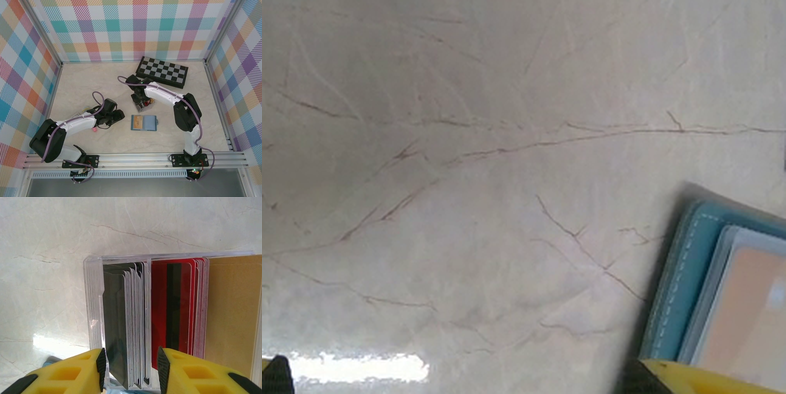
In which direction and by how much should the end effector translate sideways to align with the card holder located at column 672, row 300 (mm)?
Right by 55 mm.

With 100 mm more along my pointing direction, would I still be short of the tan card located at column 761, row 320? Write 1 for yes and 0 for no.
0

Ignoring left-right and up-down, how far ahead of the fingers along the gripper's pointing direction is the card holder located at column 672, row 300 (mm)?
55 mm.

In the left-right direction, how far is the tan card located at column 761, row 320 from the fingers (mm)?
Right by 86 mm.

